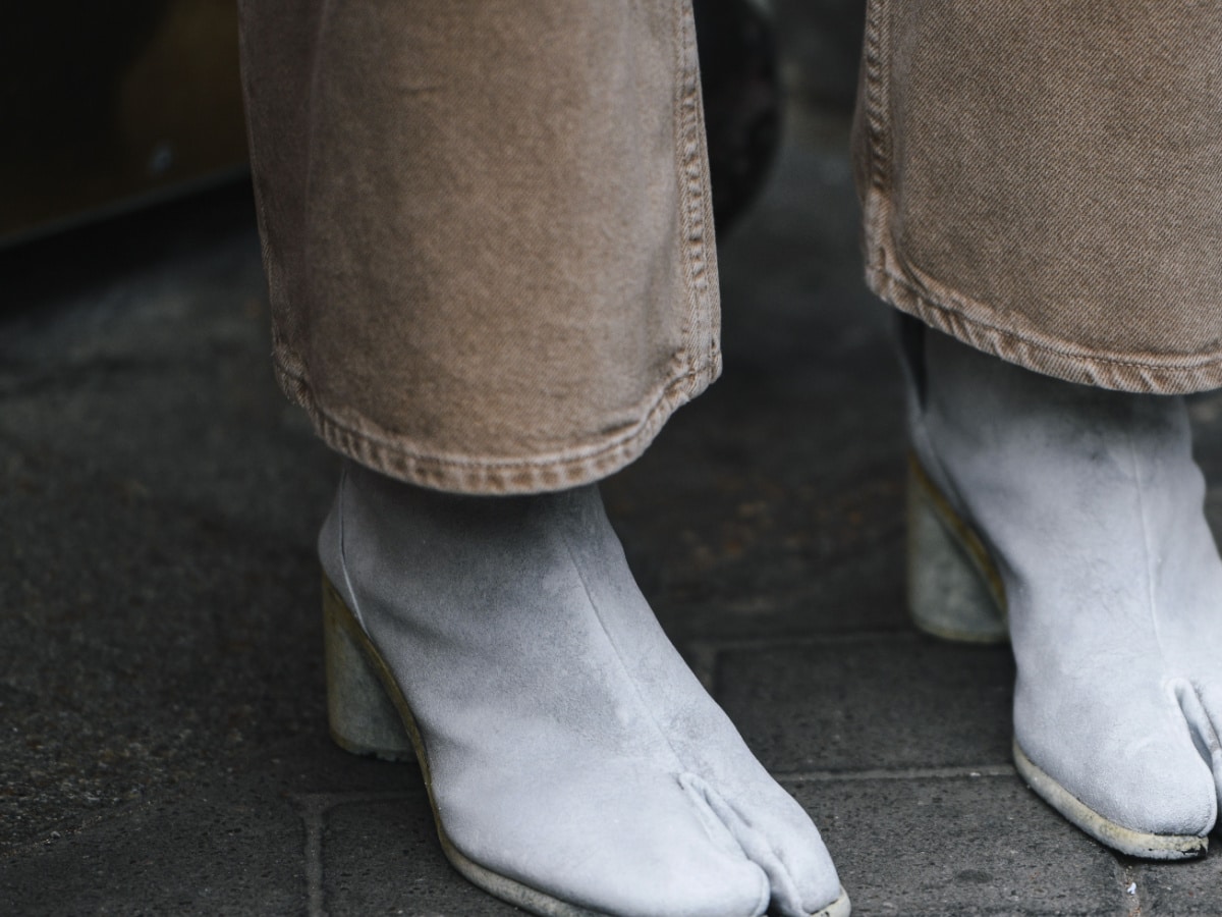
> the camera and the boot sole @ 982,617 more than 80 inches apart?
No.
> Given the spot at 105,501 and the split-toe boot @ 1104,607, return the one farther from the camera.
The spot at 105,501.
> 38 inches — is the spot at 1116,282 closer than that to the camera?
Yes.
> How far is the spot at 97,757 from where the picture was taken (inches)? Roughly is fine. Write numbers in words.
Thirty-one inches.
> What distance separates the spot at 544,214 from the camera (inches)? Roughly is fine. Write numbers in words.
Twenty-five inches.
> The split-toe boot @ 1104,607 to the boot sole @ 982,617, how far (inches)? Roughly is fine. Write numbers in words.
Four inches.
